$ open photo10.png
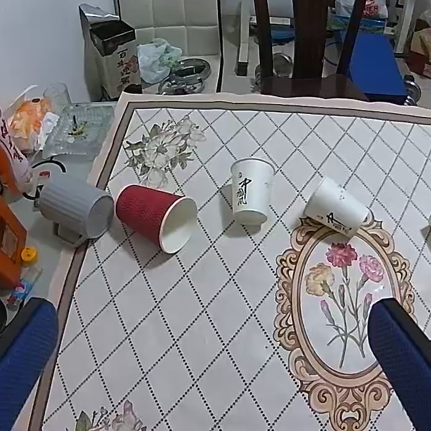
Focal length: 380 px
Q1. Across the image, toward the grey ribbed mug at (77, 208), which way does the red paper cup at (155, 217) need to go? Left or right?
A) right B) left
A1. B

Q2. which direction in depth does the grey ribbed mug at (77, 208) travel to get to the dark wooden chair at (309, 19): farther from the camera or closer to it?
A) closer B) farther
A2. B

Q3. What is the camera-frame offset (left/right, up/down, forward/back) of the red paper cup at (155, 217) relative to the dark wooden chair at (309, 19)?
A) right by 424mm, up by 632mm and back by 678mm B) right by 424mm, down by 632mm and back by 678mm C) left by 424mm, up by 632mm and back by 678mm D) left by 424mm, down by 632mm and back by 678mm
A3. D

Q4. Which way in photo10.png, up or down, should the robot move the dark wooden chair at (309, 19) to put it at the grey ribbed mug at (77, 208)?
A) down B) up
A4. A

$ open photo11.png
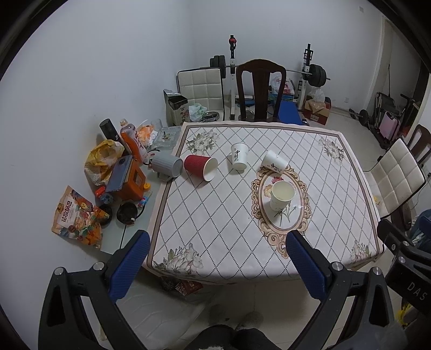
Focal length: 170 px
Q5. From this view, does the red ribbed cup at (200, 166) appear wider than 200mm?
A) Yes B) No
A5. B

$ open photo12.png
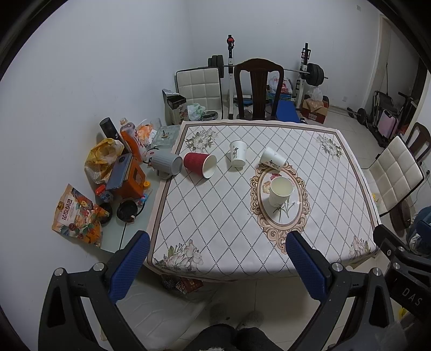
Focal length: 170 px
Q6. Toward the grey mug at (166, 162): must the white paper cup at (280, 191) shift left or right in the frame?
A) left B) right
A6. A

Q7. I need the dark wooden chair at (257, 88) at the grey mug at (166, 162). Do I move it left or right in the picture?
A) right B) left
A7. B

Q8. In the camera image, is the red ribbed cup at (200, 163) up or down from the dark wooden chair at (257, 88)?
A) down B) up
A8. A

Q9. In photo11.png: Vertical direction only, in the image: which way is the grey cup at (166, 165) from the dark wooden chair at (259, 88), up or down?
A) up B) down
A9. B

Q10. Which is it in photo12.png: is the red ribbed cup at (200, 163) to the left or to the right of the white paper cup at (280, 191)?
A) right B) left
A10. B

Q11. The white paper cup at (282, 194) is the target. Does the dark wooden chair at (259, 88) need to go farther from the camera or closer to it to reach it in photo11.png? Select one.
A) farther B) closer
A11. B

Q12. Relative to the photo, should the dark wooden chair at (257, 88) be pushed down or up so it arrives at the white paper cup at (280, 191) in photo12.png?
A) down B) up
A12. A

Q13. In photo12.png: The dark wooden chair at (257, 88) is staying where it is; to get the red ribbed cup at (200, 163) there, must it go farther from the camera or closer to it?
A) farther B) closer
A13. A

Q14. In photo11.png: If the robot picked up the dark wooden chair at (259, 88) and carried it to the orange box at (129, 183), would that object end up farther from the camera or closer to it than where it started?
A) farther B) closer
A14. B

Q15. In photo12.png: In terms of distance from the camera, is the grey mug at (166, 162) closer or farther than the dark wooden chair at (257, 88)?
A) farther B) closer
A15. B

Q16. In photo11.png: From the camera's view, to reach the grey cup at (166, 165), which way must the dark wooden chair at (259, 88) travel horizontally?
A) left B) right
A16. A

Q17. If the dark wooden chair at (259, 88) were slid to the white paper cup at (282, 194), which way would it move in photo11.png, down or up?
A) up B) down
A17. B

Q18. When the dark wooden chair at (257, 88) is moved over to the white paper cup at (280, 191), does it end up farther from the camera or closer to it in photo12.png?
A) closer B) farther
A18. A

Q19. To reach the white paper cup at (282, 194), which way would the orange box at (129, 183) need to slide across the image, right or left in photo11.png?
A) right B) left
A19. A

